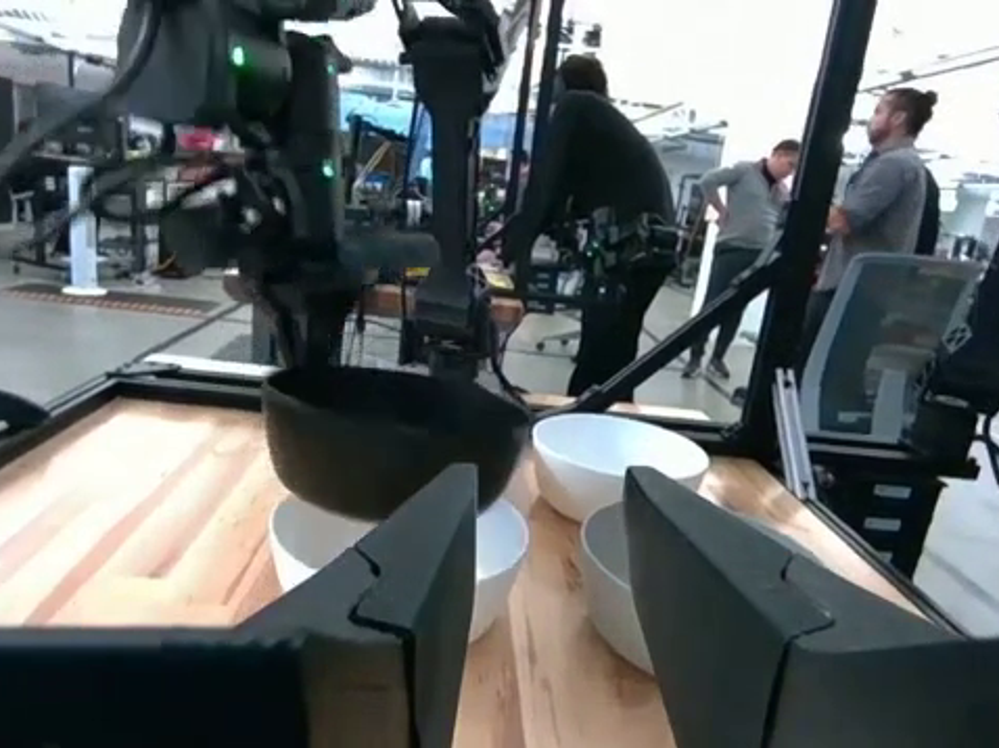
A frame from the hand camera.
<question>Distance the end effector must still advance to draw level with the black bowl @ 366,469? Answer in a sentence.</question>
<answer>Looking down the gripper's axis, the fingertips are behind the black bowl @ 366,469 by 18.5 centimetres.</answer>
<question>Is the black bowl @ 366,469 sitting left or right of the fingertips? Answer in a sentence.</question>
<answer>The lateral correction needed for the black bowl @ 366,469 is to the left.</answer>
